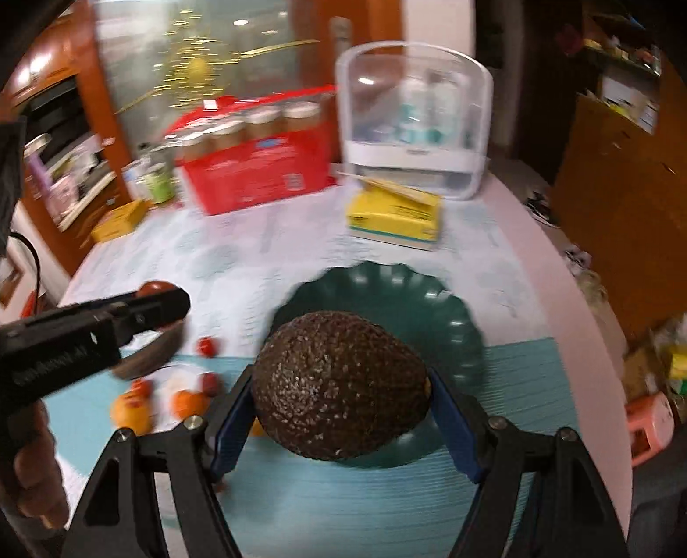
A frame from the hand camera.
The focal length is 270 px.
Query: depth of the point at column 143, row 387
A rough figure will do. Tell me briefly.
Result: 24 cm or so.
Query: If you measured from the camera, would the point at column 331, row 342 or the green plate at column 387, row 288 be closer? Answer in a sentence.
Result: It looks like the point at column 331, row 342 is nearer.
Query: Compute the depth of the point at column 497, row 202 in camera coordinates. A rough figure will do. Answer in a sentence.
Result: I'd estimate 47 cm.
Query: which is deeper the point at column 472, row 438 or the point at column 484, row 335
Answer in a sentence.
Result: It would be the point at column 484, row 335.
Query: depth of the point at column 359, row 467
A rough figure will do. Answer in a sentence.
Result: That's 18 cm.
